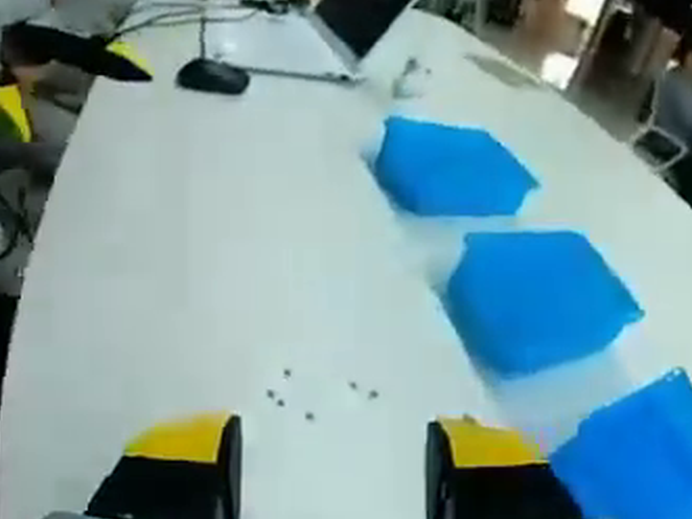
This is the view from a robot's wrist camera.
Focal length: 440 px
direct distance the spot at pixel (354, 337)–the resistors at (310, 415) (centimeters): 7
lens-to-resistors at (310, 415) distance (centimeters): 26
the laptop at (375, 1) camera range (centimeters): 68
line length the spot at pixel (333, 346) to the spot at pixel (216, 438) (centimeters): 21
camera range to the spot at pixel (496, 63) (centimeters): 116
